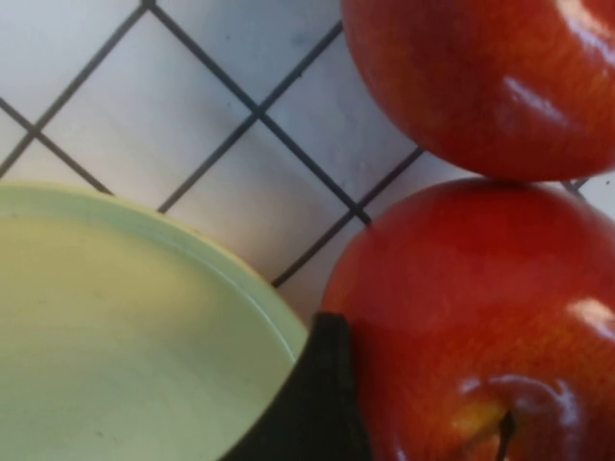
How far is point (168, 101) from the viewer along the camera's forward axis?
158 millimetres

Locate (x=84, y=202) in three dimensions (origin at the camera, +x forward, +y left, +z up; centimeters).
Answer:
(16.2, 6.1, 1.1)

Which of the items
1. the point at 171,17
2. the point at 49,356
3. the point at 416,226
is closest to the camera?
the point at 416,226

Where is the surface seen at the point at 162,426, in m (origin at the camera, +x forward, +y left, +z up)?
(0.186, 0.045, -0.058)

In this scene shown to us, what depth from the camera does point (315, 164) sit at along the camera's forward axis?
0.16 meters

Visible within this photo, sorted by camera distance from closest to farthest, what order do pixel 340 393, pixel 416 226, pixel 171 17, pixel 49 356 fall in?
pixel 340 393, pixel 416 226, pixel 171 17, pixel 49 356

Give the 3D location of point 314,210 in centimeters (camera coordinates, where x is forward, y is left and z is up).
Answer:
(16.7, -0.3, 0.9)

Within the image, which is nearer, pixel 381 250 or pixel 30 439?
pixel 381 250

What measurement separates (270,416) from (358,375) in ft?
0.09

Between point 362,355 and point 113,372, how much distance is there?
10.7cm

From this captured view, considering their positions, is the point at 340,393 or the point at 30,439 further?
the point at 30,439

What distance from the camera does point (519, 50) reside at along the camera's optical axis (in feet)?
0.30

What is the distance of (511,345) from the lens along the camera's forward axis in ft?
0.30

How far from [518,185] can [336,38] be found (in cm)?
6.7

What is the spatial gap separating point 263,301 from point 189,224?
31 millimetres

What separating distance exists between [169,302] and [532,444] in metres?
0.11

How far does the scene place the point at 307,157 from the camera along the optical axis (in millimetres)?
163

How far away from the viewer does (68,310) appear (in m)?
0.17

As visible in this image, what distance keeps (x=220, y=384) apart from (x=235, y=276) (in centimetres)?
3.8

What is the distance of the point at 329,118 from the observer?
0.16 meters

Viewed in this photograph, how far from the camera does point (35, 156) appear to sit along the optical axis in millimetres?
163

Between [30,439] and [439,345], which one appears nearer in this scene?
[439,345]

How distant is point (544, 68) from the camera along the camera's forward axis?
9.2 cm
